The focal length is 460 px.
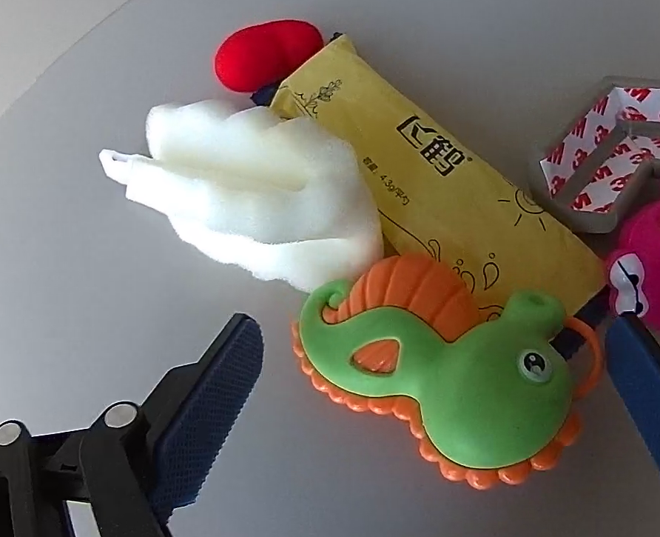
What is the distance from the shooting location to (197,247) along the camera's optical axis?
159 millimetres

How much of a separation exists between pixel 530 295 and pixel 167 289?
11.7 cm

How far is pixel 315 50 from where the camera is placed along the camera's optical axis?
0.171 metres

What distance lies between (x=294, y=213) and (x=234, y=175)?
23mm

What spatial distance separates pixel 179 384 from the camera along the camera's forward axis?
89 millimetres

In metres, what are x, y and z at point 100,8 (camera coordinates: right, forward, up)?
(-0.174, 0.255, 0.168)

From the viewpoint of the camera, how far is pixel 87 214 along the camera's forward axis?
0.177 metres

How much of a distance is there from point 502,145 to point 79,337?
0.174 metres

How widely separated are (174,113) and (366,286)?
0.079m

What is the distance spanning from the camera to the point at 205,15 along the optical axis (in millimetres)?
235

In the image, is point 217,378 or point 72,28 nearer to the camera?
point 217,378

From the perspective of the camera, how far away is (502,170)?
15.1cm

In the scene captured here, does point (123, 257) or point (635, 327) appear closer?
point (635, 327)

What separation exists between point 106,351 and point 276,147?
0.316 feet

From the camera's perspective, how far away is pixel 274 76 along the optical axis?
16.6 cm

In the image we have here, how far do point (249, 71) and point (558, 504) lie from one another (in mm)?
180

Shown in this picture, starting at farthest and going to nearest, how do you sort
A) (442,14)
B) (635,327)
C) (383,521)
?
(442,14)
(383,521)
(635,327)

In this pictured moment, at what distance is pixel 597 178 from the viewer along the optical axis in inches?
4.90

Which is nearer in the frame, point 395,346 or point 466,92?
point 395,346

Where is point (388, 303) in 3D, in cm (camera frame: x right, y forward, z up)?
(1.4, 11.1, -0.9)

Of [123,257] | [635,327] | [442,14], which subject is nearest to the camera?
[635,327]

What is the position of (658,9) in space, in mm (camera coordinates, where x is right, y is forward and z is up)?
(187, 184, 150)

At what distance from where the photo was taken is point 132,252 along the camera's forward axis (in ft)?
0.536
